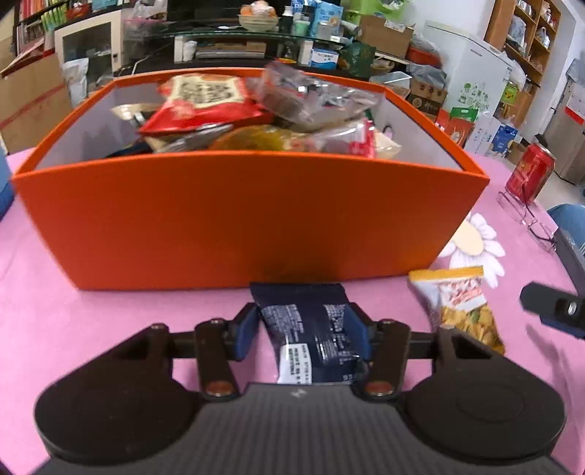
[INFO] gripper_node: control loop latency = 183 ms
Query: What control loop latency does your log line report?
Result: The log line reports a control loop latency of 183 ms.
Query: How far back is the surface at (287, 168) relative to the surface at (450, 379), as seen by the camera?
Result: 5.3 centimeters, approximately.
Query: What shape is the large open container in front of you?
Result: It is rectangular.
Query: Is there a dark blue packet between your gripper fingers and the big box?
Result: Yes, there is.
Query: Which one is closer to the lens, the orange box @ (248, 219) or the surface at (159, 291), in this image?
Result: The orange box @ (248, 219) is nearer.
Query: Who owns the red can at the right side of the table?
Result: I can't tell from the photo.
Query: Who's farther from the camera here, the dark packet @ (311, 329) or the surface at (215, 293)?
Result: The surface at (215, 293) is further.
